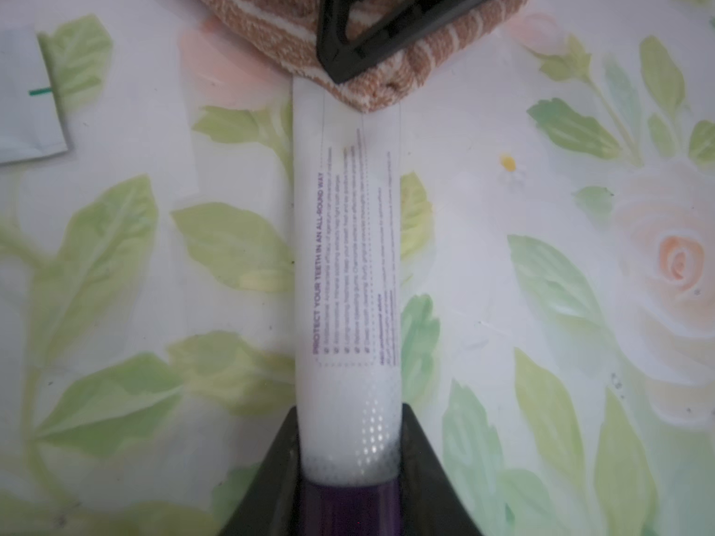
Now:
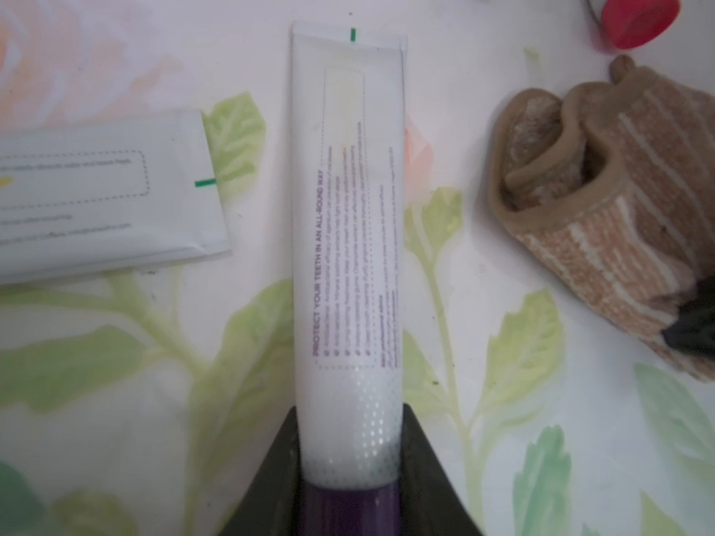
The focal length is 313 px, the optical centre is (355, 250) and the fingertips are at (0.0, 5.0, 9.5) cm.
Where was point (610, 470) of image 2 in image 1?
[481, 330]
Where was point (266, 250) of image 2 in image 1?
[113, 154]
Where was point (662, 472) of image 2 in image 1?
[536, 328]
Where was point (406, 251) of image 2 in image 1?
[263, 146]
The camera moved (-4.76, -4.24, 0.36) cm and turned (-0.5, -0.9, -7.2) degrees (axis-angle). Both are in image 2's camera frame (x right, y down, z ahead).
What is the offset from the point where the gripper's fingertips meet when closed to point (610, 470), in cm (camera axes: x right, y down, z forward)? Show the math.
In image 1: (481, 330)
Lens distortion: small
Without the rotation = (481, 330) rotated by (0.5, 0.9, 7.2) degrees = (475, 343)
Parallax in x = 475 - 610 = -135 px
Pixels from centre = 475 - 355 = 120 px
Depth = (focal length * move right - pixels from centre * move ahead) / parallax = (313 * (-4.76) - 120 * 0.36) / (-135) = (-1489.88 - 43.2) / (-135) = -1533.08 / (-135) = 11.4 cm
Right of the camera ≈ 9.3 cm
Down from the camera ≈ 7.6 cm
From the fingertips = (right, down, depth) - fingertips = (9.3, 7.6, 11.4) - (0.0, 5.0, 9.5) = (9.3, 2.6, 1.9) cm
Between the fingers? no
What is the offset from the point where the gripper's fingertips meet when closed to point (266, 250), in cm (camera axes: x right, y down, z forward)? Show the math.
In image 1: (113, 154)
Lens distortion: small
Without the rotation = (113, 154) rotated by (0.5, 0.9, 7.2) degrees = (134, 123)
Parallax in x = 134 - 266 = -132 px
Pixels from centre = 134 - 355 = -221 px
Depth = (focal length * move right - pixels from centre * move ahead) / parallax = (313 * (-4.76) - (-221) * 0.36) / (-132) = (-1489.88 - (-79.56)) / (-132) = -1410.32 / (-132) = 10.7 cm
Right of the camera = (x - centre x) * depth / focal length = (266 - 355) * 10.7 / 313 = -3.0 cm
Down from the camera = (y - centre y) * depth / focal length = (250 - 250) * 10.7 / 313 = 0.0 cm
From the fingertips = (right, down, depth) - fingertips = (-3.0, 0.0, 10.7) - (0.0, 5.0, 9.5) = (-3.0, -5.0, 1.2) cm
Between the fingers? no
